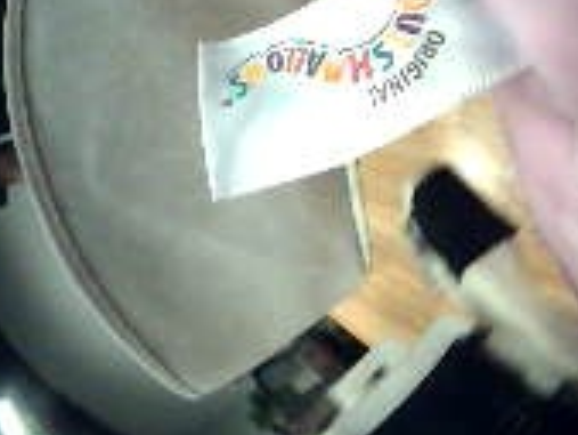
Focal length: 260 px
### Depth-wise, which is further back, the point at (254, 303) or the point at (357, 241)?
The point at (357, 241).

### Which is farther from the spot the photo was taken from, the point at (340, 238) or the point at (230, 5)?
The point at (340, 238).

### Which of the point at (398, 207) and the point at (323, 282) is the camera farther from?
The point at (323, 282).

